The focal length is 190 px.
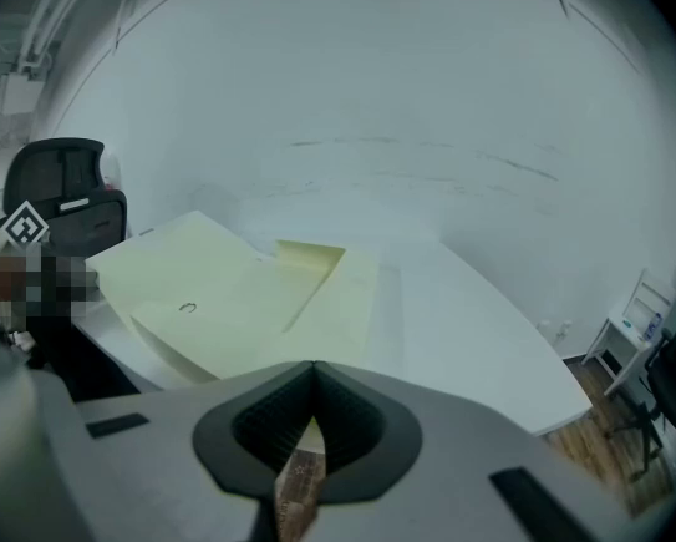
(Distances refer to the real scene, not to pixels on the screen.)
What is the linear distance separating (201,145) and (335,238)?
0.66 metres

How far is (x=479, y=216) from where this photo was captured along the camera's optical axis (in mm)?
572

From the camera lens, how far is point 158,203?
0.66 meters

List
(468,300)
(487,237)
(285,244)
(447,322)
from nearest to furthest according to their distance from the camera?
1. (447,322)
2. (468,300)
3. (285,244)
4. (487,237)

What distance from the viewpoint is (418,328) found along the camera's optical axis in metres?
0.24

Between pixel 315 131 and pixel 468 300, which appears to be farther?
pixel 315 131

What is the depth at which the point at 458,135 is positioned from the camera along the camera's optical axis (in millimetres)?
478

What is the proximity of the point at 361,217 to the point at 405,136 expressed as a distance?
294 mm

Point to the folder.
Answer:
(234, 295)

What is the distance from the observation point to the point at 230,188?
613mm

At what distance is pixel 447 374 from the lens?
17.4cm

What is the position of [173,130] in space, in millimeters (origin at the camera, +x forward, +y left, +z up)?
(516, 682, 615)

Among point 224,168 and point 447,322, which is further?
point 224,168

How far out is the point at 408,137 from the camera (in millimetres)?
504

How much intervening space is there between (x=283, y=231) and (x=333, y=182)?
24.7cm

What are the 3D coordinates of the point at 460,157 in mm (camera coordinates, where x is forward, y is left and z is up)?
(507, -397, 360)

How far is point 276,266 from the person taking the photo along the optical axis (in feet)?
1.30

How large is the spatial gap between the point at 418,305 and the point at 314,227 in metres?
0.47
